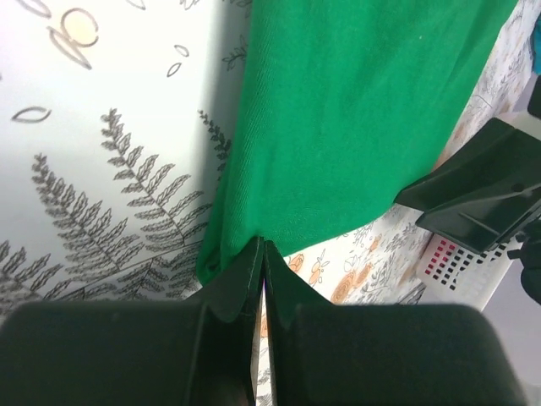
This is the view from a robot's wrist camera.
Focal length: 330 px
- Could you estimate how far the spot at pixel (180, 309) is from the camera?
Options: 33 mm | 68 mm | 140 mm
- 33 mm
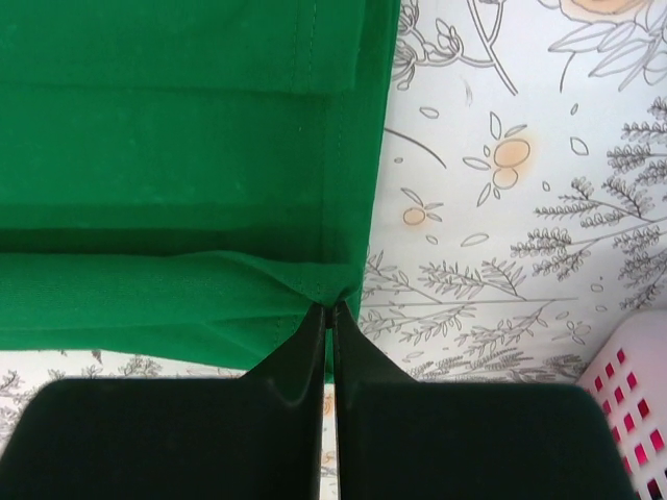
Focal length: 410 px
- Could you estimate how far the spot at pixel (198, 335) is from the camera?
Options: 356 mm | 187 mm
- 187 mm
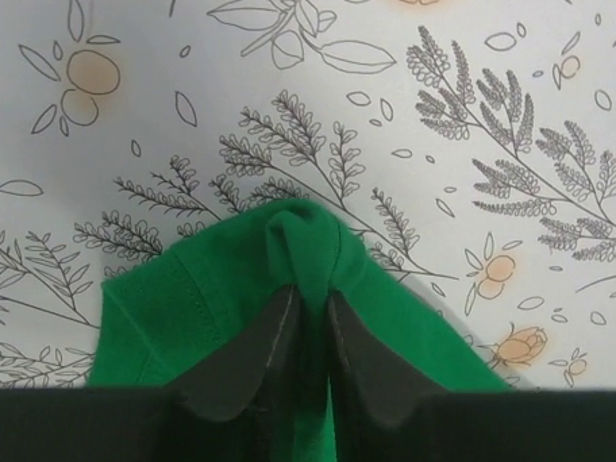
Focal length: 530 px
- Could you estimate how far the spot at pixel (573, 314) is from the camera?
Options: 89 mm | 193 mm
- 193 mm
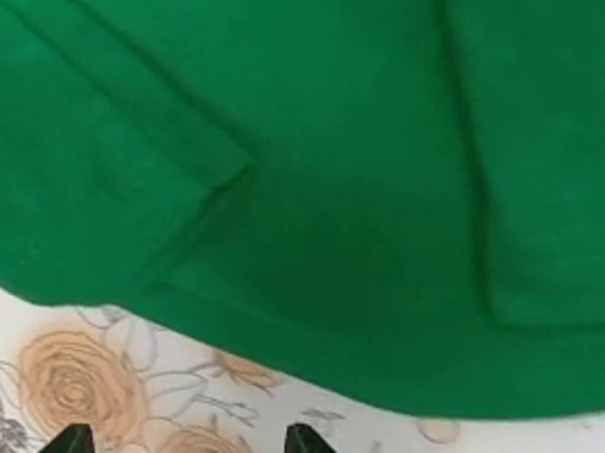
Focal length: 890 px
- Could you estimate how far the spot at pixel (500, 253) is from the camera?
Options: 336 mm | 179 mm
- 179 mm
